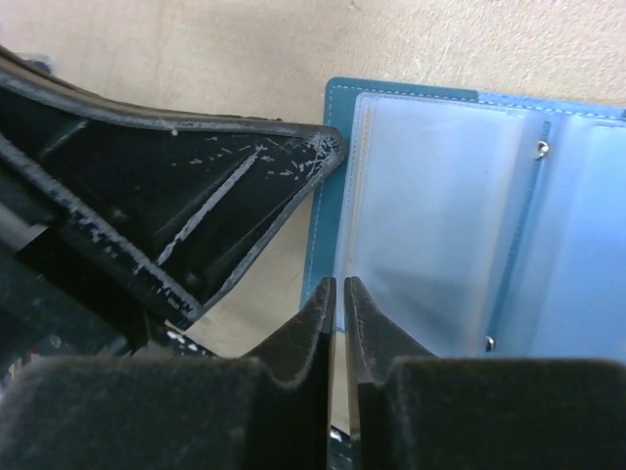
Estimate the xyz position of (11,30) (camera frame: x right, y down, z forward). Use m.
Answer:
(-0.182, -0.123, 0.271)

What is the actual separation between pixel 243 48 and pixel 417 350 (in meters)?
0.153

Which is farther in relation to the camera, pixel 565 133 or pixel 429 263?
pixel 429 263

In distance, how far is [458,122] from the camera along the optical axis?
14.3 cm

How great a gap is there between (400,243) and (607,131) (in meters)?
0.077

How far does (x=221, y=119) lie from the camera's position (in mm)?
132

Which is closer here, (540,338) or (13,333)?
(13,333)

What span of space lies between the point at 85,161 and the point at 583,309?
0.160 meters

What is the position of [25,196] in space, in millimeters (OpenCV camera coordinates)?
(-64, -9, 100)

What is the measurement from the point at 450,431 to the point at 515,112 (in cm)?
12.9

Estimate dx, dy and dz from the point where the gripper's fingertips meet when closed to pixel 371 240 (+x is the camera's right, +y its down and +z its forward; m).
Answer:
(0.014, -0.016, 0.021)

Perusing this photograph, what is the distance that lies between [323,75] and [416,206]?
0.207 ft

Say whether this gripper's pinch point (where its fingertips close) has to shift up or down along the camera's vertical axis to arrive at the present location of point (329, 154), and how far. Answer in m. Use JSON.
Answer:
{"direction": "up", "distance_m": 0.047}

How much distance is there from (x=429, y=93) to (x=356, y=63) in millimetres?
32

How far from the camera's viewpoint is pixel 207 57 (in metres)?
0.197

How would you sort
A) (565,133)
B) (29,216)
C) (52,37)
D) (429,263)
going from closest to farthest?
1. (29,216)
2. (565,133)
3. (429,263)
4. (52,37)

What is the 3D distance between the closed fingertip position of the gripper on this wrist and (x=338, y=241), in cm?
3.3

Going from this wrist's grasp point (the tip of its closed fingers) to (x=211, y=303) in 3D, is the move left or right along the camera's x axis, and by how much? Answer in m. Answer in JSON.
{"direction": "left", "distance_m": 0.042}

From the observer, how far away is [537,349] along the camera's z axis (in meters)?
0.146

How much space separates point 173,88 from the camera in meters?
0.212

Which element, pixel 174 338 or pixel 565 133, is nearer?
pixel 565 133

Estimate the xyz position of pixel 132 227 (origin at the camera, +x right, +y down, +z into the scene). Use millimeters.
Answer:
(-54, -2, 131)

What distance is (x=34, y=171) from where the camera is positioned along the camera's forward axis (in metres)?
0.103

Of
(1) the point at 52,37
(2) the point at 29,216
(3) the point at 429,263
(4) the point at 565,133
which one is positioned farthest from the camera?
(1) the point at 52,37

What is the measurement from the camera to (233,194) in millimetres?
143

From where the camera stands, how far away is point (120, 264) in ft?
0.394

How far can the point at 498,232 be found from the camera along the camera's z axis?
14.5 centimetres
